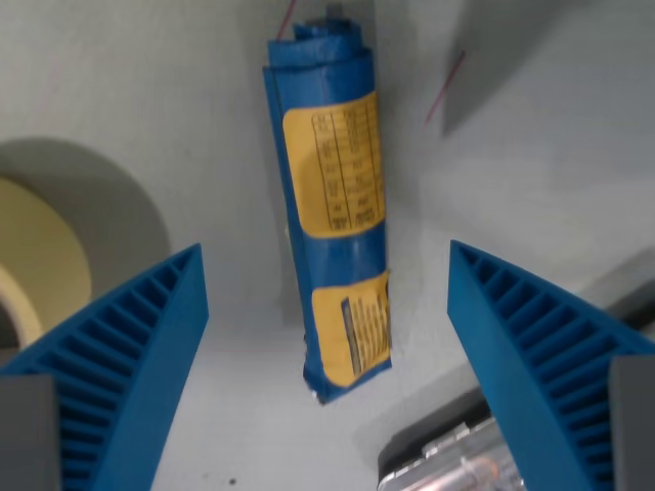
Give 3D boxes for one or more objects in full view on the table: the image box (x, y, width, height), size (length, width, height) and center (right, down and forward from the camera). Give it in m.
blue cylindrical tube: [264, 19, 127, 383]; [0.149, 0.038, 0.031]; [0.003, -0.009, 0.247] m

